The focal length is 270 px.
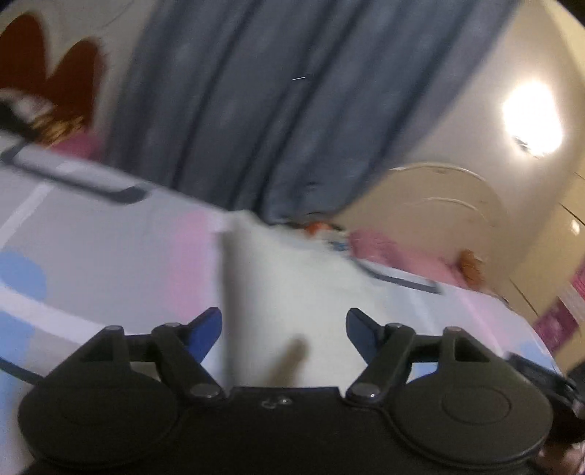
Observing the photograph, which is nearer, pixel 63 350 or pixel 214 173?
pixel 63 350

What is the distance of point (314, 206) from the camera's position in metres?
1.176

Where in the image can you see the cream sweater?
(293, 292)

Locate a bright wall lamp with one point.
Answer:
(532,117)

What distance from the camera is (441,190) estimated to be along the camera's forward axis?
4.390 feet

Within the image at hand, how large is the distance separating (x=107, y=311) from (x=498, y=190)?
6.728ft

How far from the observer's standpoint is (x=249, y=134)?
107.5 centimetres

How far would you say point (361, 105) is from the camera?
0.995m

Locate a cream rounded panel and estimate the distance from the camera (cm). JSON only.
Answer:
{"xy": [450, 219], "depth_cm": 145.7}

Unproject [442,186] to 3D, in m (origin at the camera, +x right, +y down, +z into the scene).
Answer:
(0.891, -0.338, 1.328)

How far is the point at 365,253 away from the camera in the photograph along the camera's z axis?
1289 millimetres

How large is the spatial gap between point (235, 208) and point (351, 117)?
657 mm

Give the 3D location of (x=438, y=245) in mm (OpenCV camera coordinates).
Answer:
(994, -9, 1559)

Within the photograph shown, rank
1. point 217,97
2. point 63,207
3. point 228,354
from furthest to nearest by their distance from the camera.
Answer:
point 217,97 > point 63,207 > point 228,354

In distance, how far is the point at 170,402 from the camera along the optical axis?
0.171 ft

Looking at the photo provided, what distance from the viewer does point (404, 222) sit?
1.428 m

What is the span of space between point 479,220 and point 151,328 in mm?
1947

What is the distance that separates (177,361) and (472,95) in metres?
1.662

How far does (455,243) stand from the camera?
5.176 ft

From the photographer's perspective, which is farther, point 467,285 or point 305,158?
point 467,285

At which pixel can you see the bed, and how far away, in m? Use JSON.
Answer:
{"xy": [110, 255], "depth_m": 0.205}
